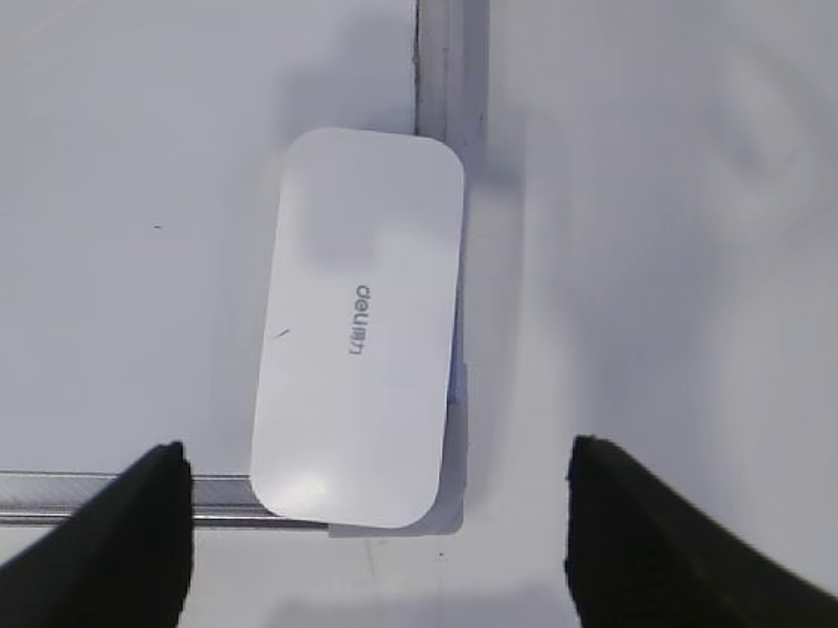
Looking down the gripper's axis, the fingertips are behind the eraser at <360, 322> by 12 cm.
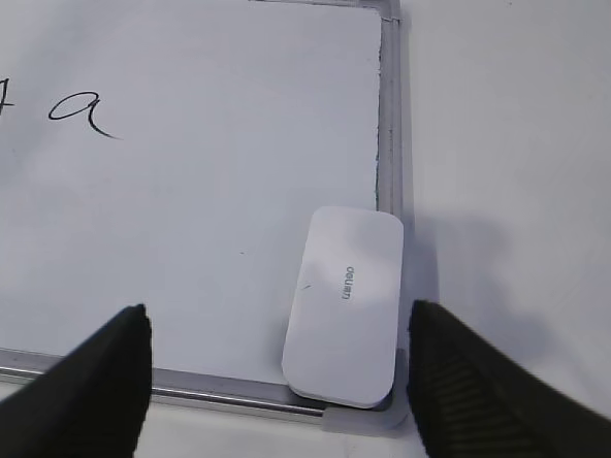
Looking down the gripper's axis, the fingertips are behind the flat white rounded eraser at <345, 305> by 15 cm.
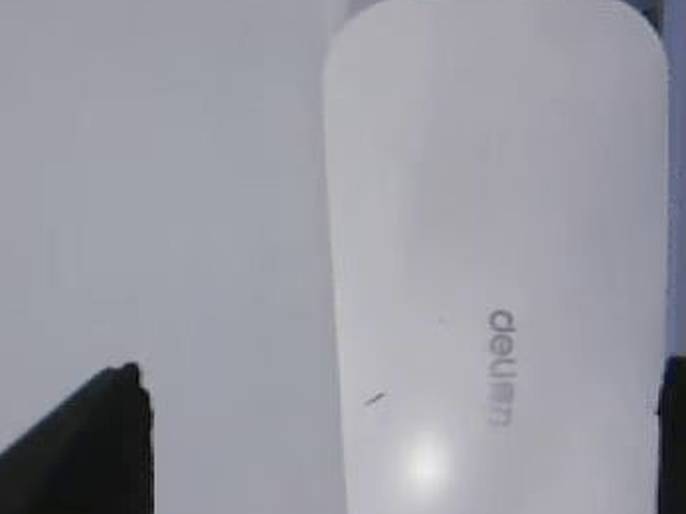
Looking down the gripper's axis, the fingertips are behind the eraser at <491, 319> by 6 cm.
